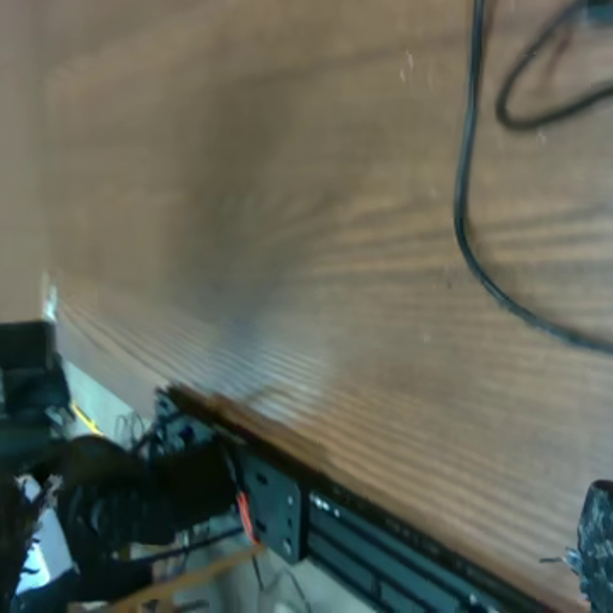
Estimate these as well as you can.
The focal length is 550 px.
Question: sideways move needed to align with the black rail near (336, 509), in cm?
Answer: 1.4 cm right

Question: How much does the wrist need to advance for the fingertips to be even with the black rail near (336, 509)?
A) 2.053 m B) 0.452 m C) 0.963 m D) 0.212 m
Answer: D

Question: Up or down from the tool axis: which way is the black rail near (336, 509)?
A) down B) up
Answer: A

